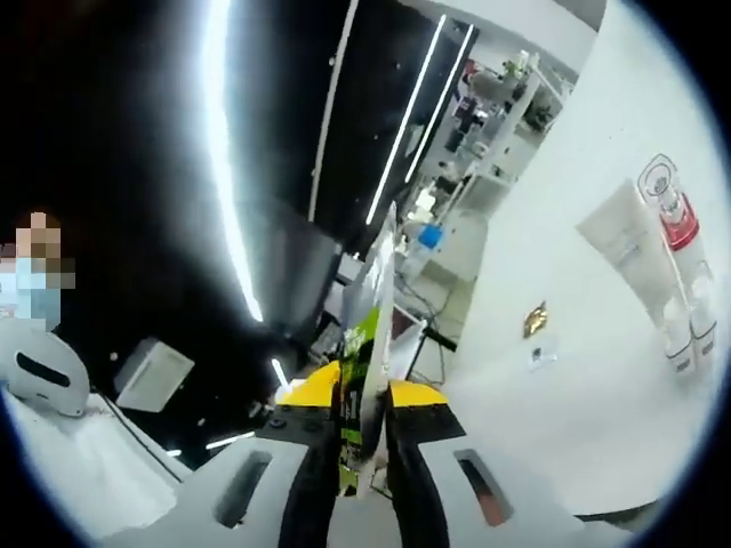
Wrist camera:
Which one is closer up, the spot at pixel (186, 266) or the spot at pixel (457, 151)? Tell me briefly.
The spot at pixel (186, 266).
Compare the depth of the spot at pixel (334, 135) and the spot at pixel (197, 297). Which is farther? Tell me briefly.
Probably the spot at pixel (334, 135).
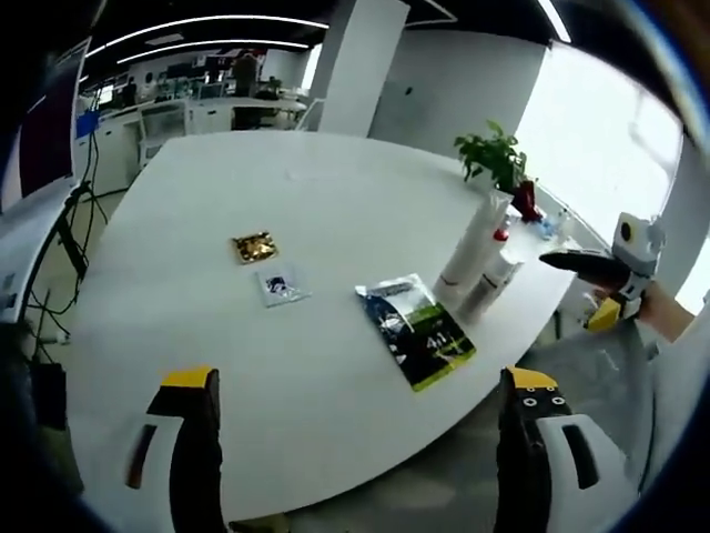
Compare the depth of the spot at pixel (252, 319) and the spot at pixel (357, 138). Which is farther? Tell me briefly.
Probably the spot at pixel (357, 138).
